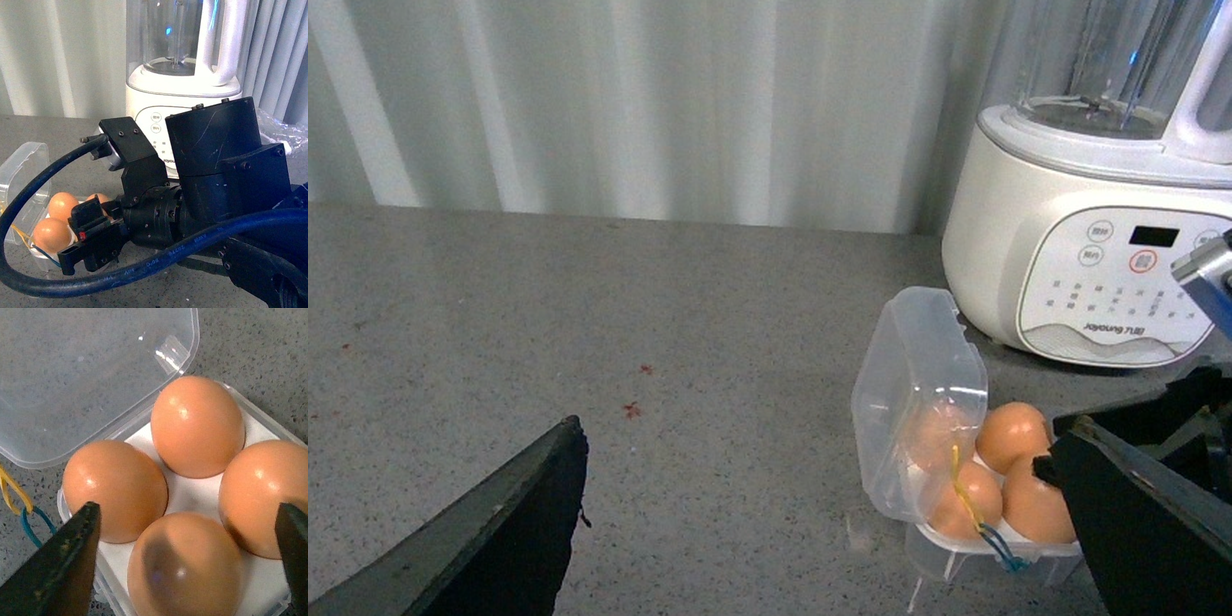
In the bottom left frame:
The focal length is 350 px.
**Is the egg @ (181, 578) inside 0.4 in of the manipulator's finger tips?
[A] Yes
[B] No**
B

